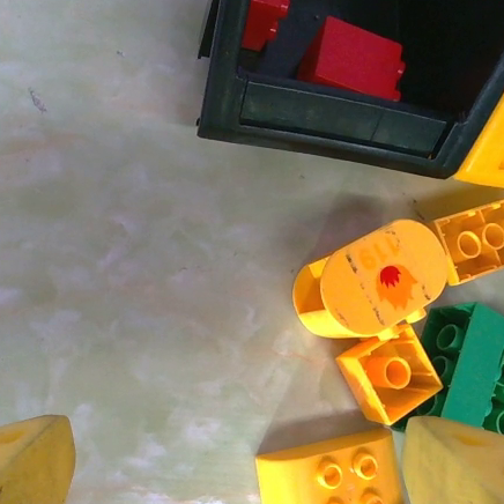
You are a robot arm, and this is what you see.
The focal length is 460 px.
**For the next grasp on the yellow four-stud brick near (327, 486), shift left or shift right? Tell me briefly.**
right

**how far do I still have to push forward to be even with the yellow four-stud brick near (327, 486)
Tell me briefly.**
About 4.5 centimeters.

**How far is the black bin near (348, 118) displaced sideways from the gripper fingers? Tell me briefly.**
About 4.5 centimeters right.

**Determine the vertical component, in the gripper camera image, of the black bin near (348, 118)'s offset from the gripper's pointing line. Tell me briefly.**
Nudge it 3.5 centimeters up.

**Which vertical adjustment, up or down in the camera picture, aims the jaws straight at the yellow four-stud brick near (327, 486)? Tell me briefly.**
Down, in the camera frame.

